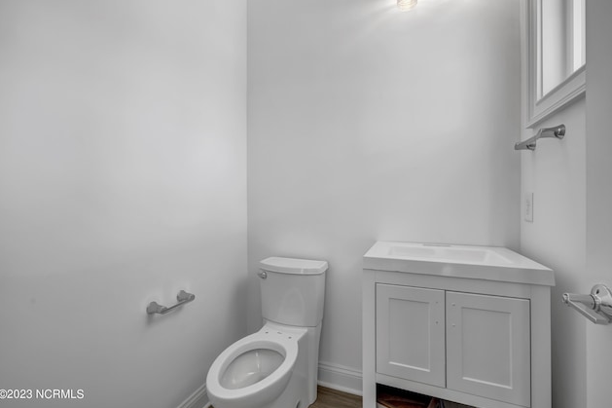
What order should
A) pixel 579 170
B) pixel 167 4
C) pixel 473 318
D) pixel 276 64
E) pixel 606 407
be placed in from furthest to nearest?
pixel 276 64, pixel 167 4, pixel 473 318, pixel 579 170, pixel 606 407

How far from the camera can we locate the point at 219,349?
1.72 metres

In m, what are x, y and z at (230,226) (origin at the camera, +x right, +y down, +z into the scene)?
(-0.50, 0.15, 1.83)

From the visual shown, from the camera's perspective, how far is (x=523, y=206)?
1320mm

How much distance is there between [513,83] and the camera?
4.50 ft

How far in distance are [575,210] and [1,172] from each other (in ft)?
5.88

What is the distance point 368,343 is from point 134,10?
5.83 feet

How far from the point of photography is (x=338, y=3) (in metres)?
1.73

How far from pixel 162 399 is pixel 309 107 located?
178 centimetres

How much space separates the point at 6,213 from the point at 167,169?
0.61 m

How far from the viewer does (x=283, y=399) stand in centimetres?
131

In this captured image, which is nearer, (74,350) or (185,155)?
(74,350)

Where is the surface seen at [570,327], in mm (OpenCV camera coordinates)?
(915, 427, 953)

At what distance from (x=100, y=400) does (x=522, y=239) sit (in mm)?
1963

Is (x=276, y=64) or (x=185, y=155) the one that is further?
(x=276, y=64)

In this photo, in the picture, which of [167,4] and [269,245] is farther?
[269,245]

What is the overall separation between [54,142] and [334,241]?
4.50 ft

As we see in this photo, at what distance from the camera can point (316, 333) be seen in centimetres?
163

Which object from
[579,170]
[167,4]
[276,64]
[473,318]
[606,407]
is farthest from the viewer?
[276,64]

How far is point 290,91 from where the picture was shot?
1.86 meters

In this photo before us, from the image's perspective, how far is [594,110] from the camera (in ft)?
1.69

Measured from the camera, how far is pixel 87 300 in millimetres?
1047

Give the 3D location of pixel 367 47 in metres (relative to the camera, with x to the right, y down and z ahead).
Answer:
(0.36, -0.93, 1.66)
